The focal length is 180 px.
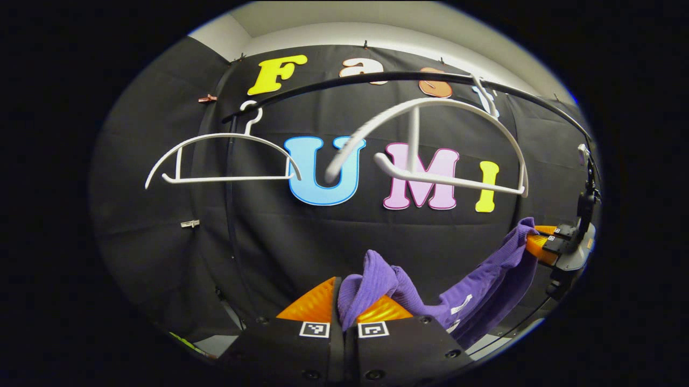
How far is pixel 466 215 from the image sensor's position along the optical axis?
1.945ft

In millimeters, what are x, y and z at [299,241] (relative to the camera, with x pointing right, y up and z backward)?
(-166, -194, -605)

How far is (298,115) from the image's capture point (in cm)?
64.2

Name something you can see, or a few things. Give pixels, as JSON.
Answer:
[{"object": "bare white plastic hanger", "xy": [430, 140]}, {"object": "purple sweater", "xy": [474, 290]}]

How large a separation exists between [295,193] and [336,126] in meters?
0.35

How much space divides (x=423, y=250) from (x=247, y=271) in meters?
0.77

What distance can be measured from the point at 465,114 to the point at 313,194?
859mm

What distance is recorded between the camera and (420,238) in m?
0.61

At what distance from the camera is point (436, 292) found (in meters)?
0.61

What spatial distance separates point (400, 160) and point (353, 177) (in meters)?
0.21

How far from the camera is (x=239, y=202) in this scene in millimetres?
595

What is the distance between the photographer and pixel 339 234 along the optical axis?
23.91 inches

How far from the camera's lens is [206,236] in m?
0.63

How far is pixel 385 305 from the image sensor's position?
86 millimetres

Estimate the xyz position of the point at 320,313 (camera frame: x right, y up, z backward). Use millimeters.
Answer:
(-13, -78, -77)
